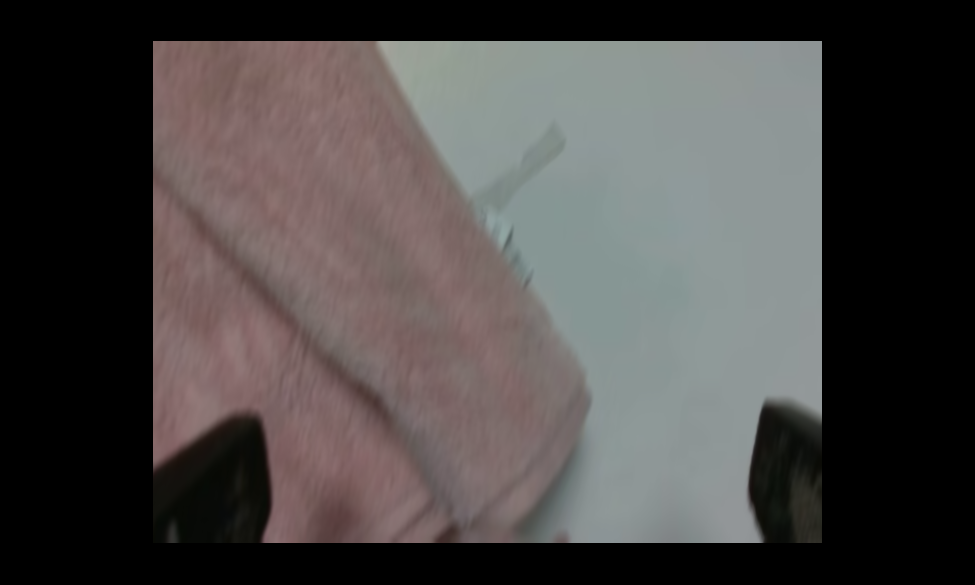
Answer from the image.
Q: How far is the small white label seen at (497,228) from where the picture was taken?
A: about 0.204 m
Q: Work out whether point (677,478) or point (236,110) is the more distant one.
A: point (677,478)
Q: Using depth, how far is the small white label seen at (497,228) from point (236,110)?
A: about 0.085 m
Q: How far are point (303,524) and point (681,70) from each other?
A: about 0.188 m
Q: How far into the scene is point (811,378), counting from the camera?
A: about 0.232 m
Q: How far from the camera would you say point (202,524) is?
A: about 0.095 m
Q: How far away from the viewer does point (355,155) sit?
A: about 0.160 m
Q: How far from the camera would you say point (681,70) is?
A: about 0.217 m
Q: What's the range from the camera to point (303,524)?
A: about 0.181 m
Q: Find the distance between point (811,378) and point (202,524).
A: about 0.211 m
